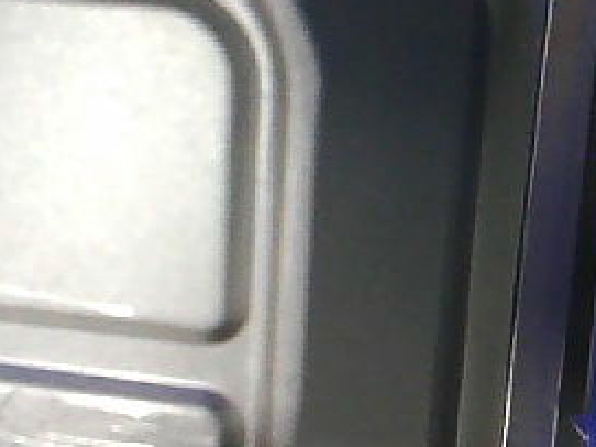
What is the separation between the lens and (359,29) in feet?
1.008

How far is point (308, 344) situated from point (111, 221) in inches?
7.18

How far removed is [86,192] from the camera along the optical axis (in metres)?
0.122

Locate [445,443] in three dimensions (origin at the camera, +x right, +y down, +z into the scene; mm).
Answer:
(40, 60, 297)

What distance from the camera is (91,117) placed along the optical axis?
12.2 cm

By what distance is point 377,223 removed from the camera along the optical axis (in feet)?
1.001

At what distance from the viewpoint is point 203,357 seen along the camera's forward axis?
120mm

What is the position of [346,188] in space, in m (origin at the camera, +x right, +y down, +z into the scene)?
(0.013, -0.010, 0.305)

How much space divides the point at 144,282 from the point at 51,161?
0.057 ft

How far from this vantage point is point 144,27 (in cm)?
12.0

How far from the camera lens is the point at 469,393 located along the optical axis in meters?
0.297

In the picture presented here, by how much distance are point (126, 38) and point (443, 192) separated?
0.194 m

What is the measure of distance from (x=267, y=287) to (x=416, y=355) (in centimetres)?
18.6

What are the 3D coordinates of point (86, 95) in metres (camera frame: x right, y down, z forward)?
(-0.024, -0.014, 0.122)

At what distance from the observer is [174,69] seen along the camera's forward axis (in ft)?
0.393

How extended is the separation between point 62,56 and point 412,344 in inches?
7.66

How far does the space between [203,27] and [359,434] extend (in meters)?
0.198

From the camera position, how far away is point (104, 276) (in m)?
0.123
